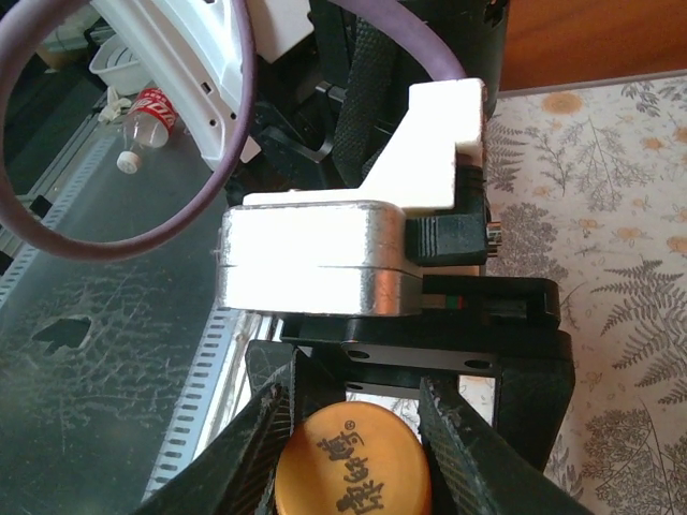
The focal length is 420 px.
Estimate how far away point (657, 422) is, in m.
0.312
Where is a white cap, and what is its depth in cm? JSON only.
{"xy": [130, 161], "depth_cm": 62.2}
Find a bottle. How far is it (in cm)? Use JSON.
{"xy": [148, 122], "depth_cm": 67.1}
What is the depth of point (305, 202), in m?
0.088
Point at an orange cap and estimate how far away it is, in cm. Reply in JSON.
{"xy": [354, 460], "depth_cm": 8.3}
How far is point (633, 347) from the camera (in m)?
0.346
